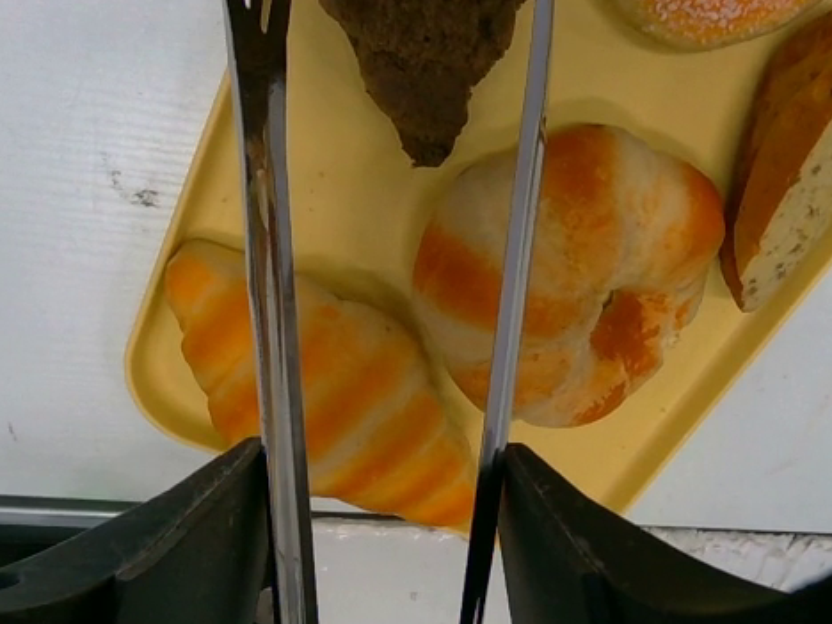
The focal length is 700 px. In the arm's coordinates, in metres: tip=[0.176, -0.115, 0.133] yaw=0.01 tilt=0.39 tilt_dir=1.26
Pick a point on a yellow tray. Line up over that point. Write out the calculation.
Yellow tray: at (361, 198)
Going straight down, the gripper lands at: (357, 263)
Gap right in the picture ~ 0.002 m
Gap up in the picture ~ 0.023 m
Picture right, in the arm's axes = (cos(yaw), sin(yaw)) = (cos(0.01), sin(0.01)) = (1.000, 0.010)
Picture up, in the arm's axes = (-sin(yaw), cos(yaw)) = (-0.010, 1.000)
Move = gap right * picture right + gap up * picture up = 0.002 * (1.000, 0.010) + 0.023 * (-0.010, 1.000) = (0.002, 0.023) m
Goal = tip + move = (0.176, -0.115) + (0.002, 0.023) = (0.178, -0.092) m
Length of the move = sqrt(0.002**2 + 0.023**2) = 0.023 m
Lined up to begin with (within 0.02 m)? 0.023 >= 0.02, so no
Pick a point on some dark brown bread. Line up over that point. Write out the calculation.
Dark brown bread: at (425, 6)
Going straight down, the gripper lands at: (357, 263)
Gap right in the picture ~ 0.017 m
Gap up in the picture ~ 0.083 m
Picture right, in the arm's axes = (cos(yaw), sin(yaw)) = (cos(0.01), sin(0.01)) = (1.000, 0.010)
Picture up, in the arm's axes = (-sin(yaw), cos(yaw)) = (-0.010, 1.000)
Move = gap right * picture right + gap up * picture up = 0.017 * (1.000, 0.010) + 0.083 * (-0.010, 1.000) = (0.016, 0.083) m
Goal = tip + move = (0.176, -0.115) + (0.016, 0.083) = (0.192, -0.032) m
Length of the move = sqrt(0.016**2 + 0.083**2) = 0.085 m
Lined up to begin with (within 0.02 m)? 0.085 >= 0.02, so no
